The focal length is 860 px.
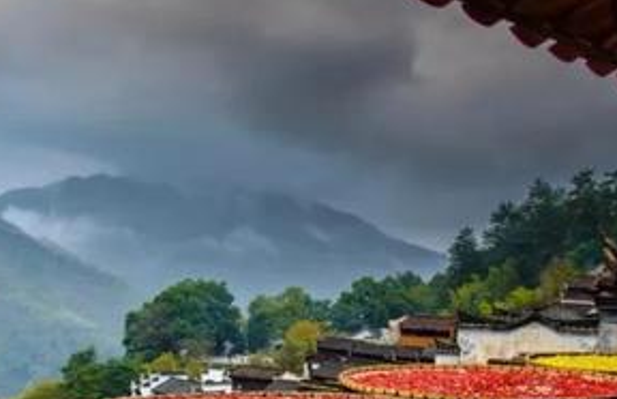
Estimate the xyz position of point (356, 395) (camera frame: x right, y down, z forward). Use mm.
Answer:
(335, 1365, 5837)

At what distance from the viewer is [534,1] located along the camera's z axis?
404cm

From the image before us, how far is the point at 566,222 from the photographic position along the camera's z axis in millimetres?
76679

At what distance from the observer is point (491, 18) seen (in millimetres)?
3949

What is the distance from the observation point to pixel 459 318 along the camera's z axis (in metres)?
24.2

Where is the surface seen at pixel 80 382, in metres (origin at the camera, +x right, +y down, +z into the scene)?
(-19.26, 15.51, 71.21)

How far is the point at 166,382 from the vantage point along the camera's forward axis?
5870 cm

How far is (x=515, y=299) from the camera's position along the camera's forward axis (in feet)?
193

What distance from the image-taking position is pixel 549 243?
76.9 metres

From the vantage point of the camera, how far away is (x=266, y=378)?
3699 centimetres

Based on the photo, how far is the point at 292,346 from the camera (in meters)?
74.1

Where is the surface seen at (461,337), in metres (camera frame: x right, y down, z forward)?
(4.24, 3.84, 23.35)
